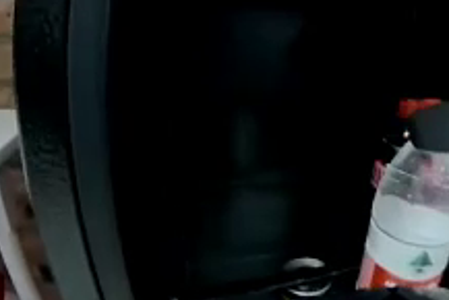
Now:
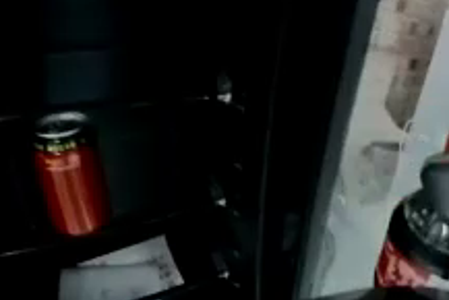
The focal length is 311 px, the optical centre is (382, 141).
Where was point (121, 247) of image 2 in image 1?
out of view
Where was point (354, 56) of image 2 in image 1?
out of view
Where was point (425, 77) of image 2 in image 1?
out of view
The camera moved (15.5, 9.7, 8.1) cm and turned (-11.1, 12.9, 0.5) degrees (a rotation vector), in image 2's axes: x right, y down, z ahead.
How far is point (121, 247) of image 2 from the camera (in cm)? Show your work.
In image 1: out of view, so can't triangulate
Depth by eye ≈ 48.7 cm
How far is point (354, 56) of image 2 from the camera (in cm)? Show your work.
In image 1: out of view, so can't triangulate
Depth by eye ≈ 21.7 cm
